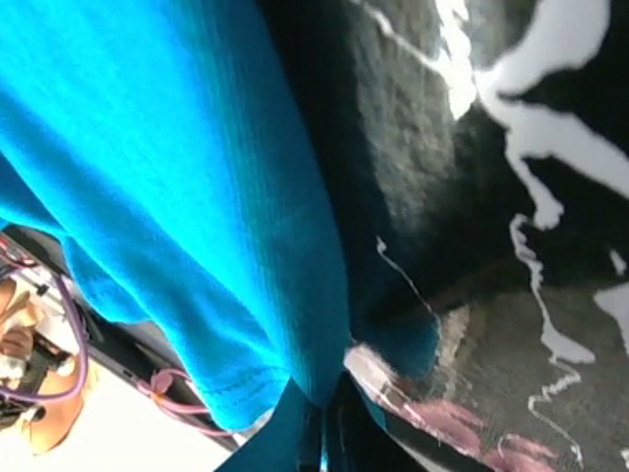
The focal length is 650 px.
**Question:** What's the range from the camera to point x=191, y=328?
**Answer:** 15.9 centimeters.

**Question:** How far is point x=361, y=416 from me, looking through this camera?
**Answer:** 10.6 centimeters.

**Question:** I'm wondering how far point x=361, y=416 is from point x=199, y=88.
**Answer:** 6.3 centimeters.

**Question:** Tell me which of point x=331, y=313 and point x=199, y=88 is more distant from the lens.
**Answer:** Point x=331, y=313.

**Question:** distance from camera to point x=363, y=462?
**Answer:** 8.8 centimeters.

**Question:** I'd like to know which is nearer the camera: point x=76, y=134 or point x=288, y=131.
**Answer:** Point x=288, y=131.

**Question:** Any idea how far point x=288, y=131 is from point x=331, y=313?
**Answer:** 3.6 centimeters.

